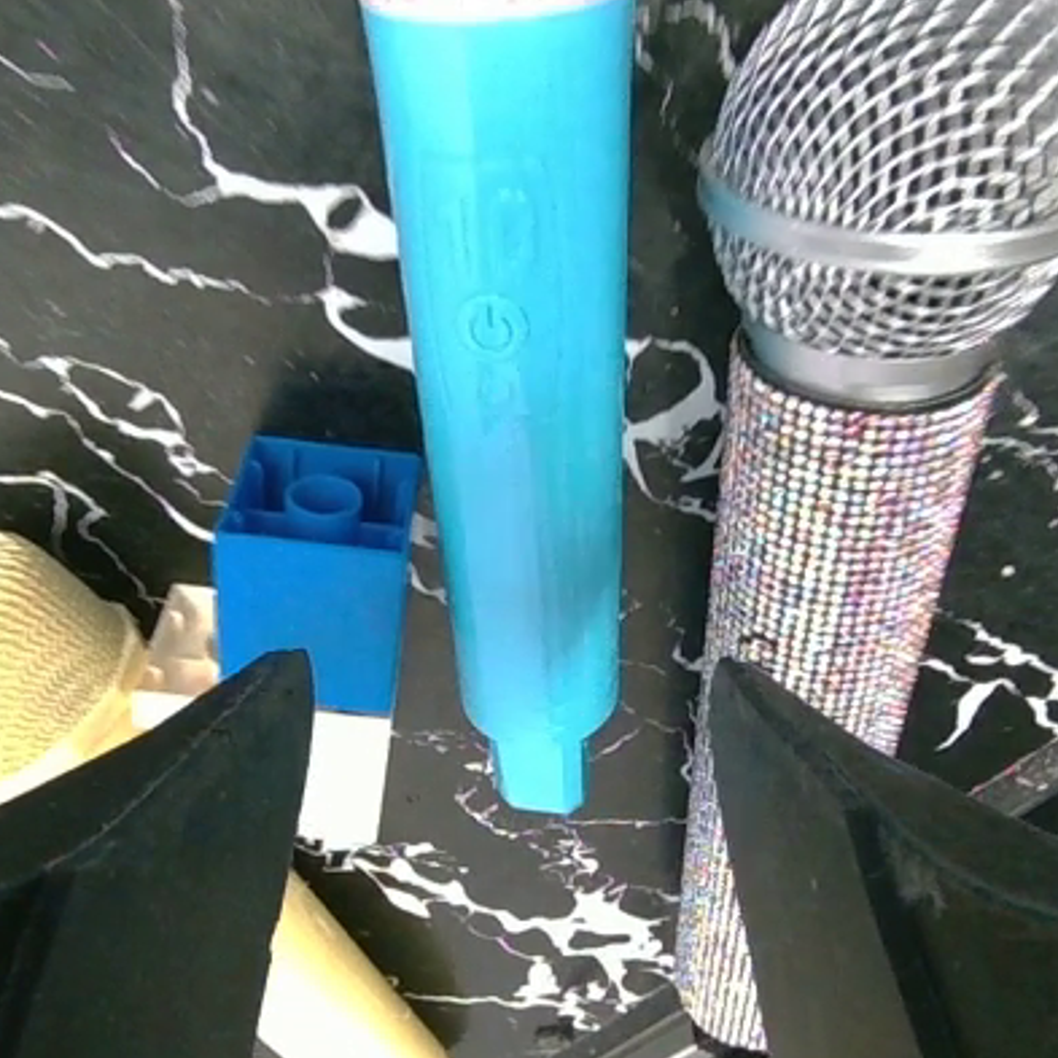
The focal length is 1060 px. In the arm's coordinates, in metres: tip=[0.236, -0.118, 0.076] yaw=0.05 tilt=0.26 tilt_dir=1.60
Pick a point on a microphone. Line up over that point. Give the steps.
Microphone: pixel (903, 160)
Spot straight below the gripper: (509, 554)
Error right in the picture ≈ 0.045 m
Error up in the picture ≈ 0.069 m
Picture right, in the arm's axes = (cos(yaw), sin(yaw)) = (cos(0.05), sin(0.05)) = (0.999, 0.050)
Picture up, in the arm's axes = (-sin(yaw), cos(yaw)) = (-0.050, 0.999)
Move = error right * picture right + error up * picture up = 0.045 * (0.999, 0.050) + 0.069 * (-0.050, 0.999) = (0.042, 0.071) m
New position = tip + move = (0.236, -0.118) + (0.042, 0.071) = (0.278, -0.047) m
Distance to move = sqrt(0.042^2 + 0.071^2) = 0.082 m
Lined up to begin with (within 0.02 m)? 0.082 >= 0.02, so no
